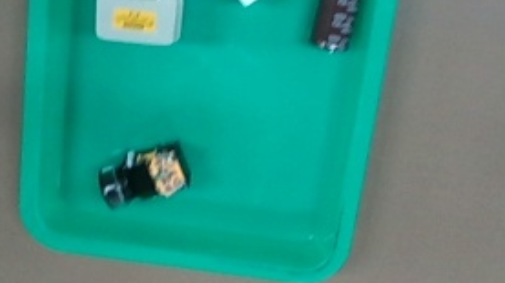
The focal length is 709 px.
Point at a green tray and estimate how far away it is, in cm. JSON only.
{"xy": [189, 247], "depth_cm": 57.8}
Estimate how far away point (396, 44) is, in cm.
54.1
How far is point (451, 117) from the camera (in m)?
0.56
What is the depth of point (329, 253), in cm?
56.3
